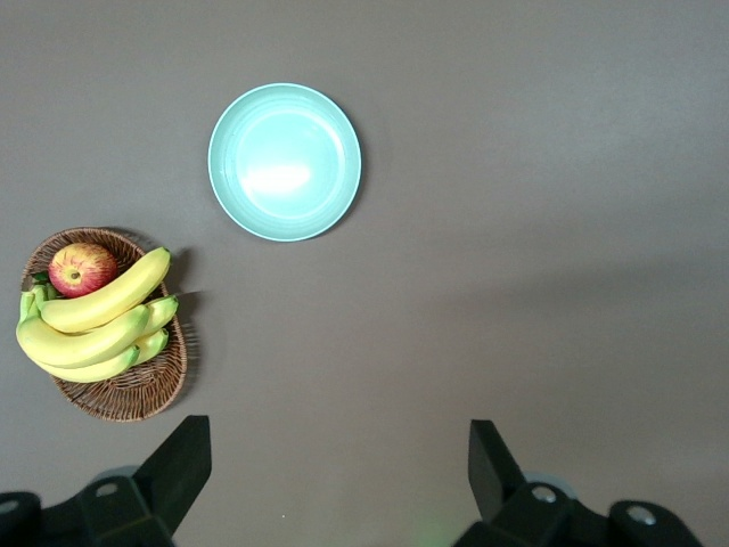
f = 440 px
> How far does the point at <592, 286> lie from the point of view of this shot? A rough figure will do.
The depth is 24 inches.
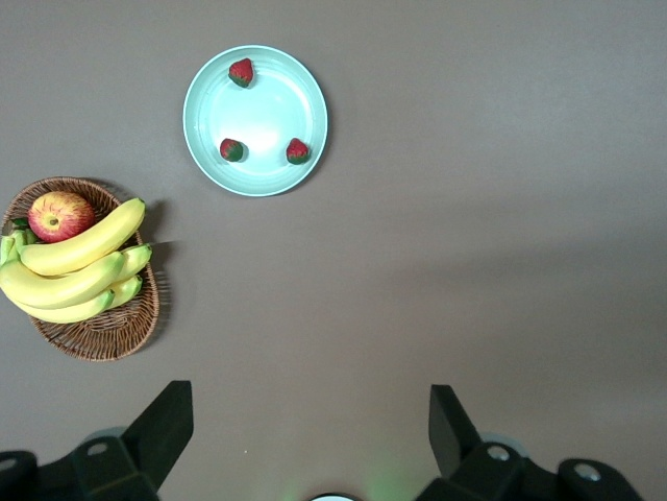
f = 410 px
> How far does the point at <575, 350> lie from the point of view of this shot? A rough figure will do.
The depth is 25 inches.
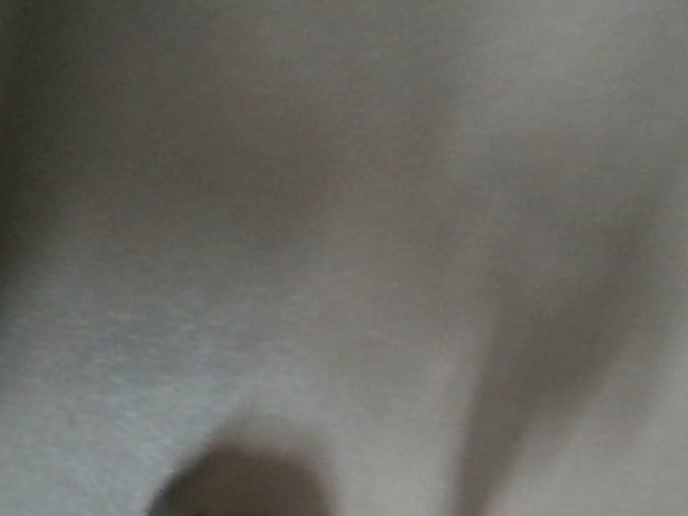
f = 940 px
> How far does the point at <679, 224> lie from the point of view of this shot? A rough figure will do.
The depth is 6 inches.
